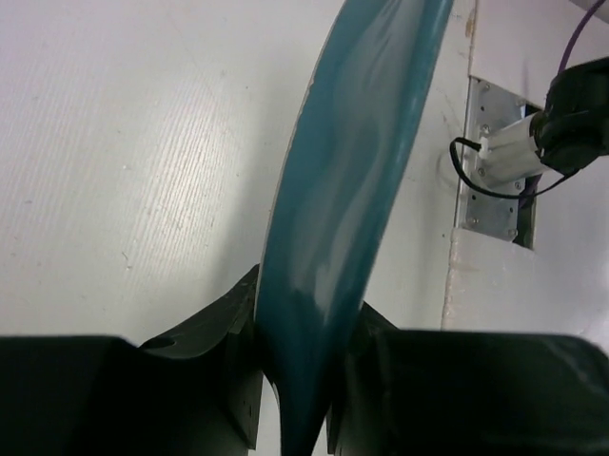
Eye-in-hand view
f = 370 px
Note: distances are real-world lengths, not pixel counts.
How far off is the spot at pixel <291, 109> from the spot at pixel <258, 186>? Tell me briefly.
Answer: Around 3.6 inches.
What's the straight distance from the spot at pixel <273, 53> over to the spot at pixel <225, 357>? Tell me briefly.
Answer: About 15.0 inches apart.
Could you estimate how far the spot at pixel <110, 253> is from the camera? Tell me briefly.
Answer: 12.4 inches.
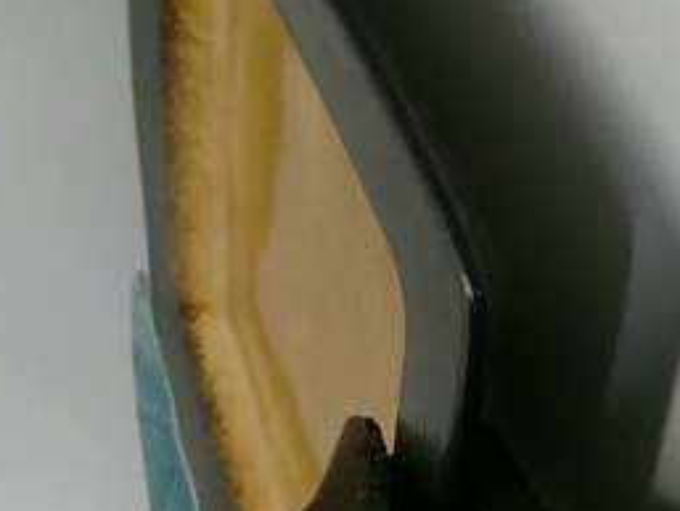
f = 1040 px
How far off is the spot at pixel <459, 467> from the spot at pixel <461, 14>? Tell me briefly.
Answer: Around 2.5 inches.
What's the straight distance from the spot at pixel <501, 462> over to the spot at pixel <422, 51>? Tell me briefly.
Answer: About 2.7 inches apart.
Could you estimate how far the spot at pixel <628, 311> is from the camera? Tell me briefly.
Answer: 4.4 inches.
